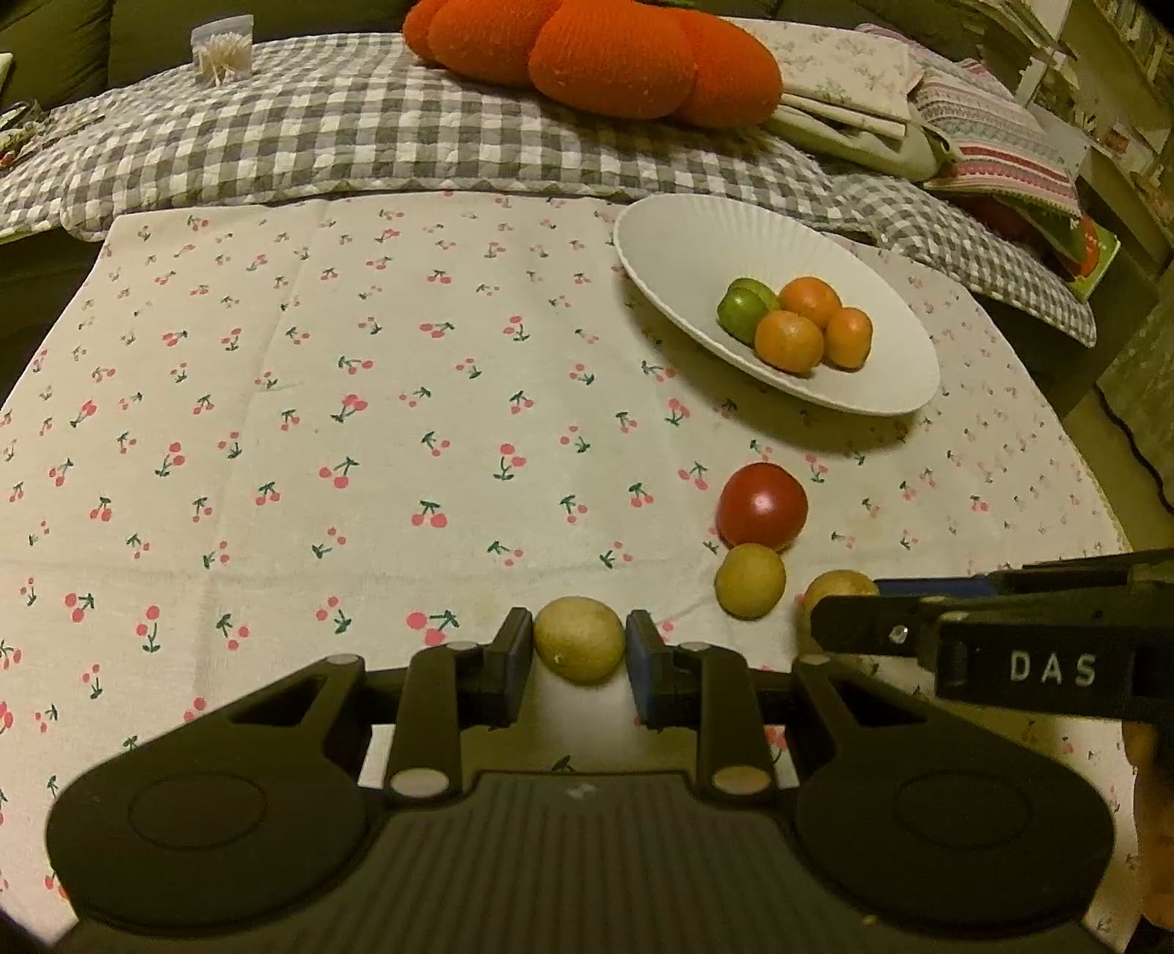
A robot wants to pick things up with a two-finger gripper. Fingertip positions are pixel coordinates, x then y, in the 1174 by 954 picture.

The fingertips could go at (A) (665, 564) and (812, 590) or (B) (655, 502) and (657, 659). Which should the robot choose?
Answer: A

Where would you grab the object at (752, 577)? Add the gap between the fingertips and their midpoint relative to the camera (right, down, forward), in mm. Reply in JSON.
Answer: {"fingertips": [[699, 545], [787, 633]], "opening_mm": 49, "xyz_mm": [63, 37, 202]}

